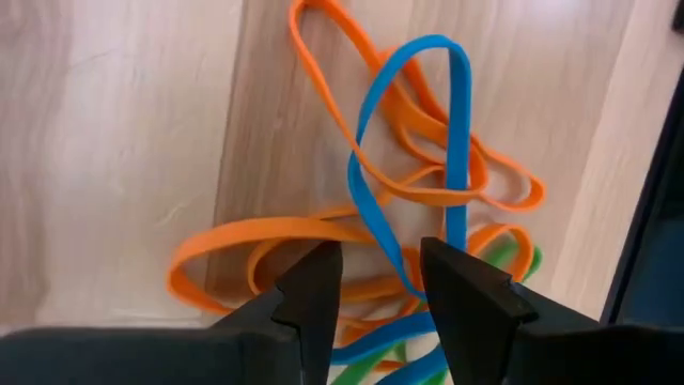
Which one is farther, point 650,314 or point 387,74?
point 650,314

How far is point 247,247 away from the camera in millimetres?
95

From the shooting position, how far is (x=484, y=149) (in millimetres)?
114

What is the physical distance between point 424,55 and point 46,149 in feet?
0.325

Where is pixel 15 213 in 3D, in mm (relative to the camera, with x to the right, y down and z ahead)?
(-74, 4, 77)

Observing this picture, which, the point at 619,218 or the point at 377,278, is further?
the point at 619,218

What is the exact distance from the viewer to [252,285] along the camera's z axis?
0.095 metres

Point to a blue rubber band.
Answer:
[454, 128]

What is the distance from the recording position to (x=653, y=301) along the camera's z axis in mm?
176

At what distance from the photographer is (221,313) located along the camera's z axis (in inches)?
3.69

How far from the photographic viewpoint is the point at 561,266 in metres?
0.147

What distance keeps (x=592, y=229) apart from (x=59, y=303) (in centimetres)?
18.9

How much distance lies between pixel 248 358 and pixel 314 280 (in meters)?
0.036

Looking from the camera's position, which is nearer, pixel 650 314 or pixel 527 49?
pixel 527 49

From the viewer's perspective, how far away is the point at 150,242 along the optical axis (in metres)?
0.088

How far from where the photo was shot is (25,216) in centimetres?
7.7

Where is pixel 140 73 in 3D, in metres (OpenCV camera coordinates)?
(-0.047, -0.028, 0.079)

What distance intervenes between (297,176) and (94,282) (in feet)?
0.188
